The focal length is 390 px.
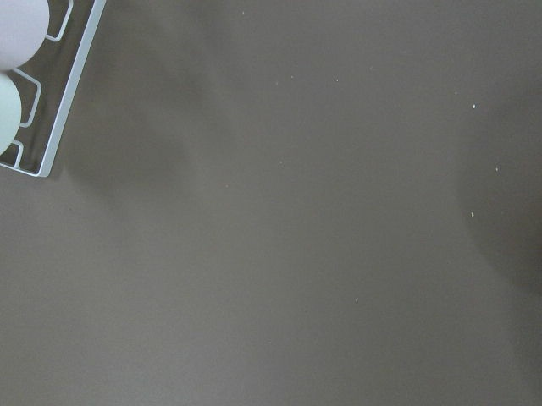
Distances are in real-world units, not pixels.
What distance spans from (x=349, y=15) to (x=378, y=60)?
0.163 feet

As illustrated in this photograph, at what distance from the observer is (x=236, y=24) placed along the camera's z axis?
0.368m

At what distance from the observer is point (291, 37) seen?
1.198 ft

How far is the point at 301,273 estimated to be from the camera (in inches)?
14.35

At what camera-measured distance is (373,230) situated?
0.361 meters

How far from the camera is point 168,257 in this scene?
1.219 feet

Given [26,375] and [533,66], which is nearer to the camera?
[533,66]

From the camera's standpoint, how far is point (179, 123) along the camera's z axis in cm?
37.1

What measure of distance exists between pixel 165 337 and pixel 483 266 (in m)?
0.300

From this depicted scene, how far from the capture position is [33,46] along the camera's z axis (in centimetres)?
29.9

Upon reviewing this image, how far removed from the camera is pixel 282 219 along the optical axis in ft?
1.199

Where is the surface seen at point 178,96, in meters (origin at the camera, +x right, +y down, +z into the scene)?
(-0.088, -0.102, 0.371)

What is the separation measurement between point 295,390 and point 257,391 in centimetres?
3.5

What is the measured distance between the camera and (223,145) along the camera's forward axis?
36.9 cm

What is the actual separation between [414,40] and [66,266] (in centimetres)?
38.9

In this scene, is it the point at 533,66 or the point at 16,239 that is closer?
the point at 533,66

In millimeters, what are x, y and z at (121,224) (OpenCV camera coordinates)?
(-142, 18, 374)

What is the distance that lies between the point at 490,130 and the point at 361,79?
12.5 centimetres

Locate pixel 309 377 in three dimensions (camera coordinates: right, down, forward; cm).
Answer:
(3.5, 16.0, 36.4)

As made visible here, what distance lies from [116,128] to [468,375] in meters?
0.398
